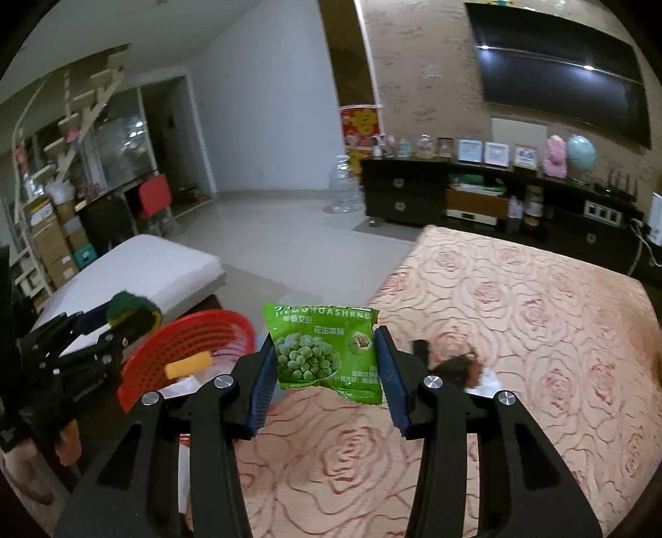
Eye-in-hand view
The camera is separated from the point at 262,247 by 165 centimeters.
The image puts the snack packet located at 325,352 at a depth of 11 centimeters.
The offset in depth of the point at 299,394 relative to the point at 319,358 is 17 centimeters.
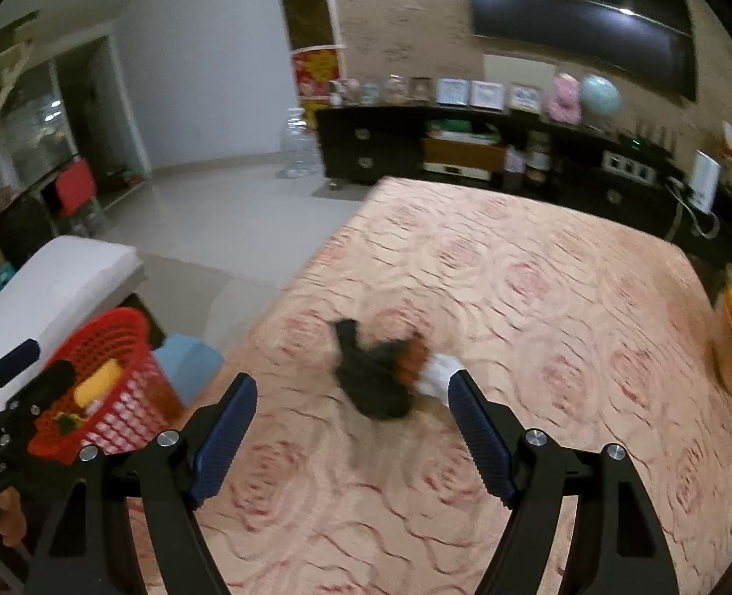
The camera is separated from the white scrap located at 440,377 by 23 centimeters.
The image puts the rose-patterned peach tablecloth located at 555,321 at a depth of 28 centimeters.
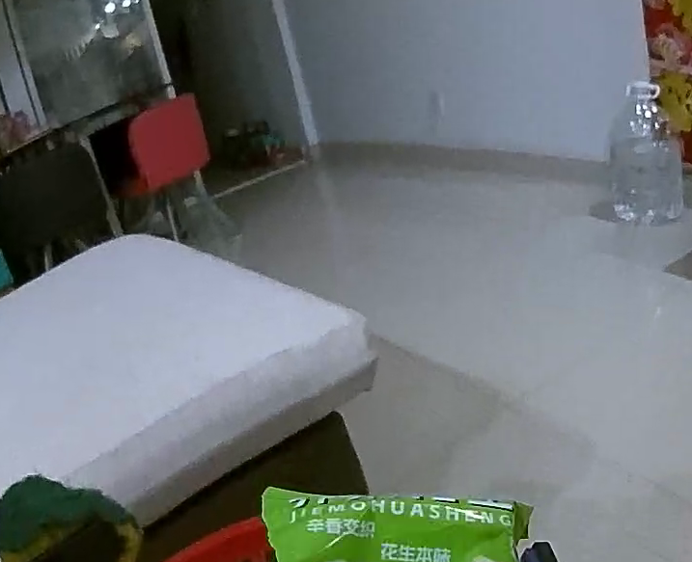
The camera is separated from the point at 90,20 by 305 centimeters.
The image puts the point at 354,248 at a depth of 204 centimeters.
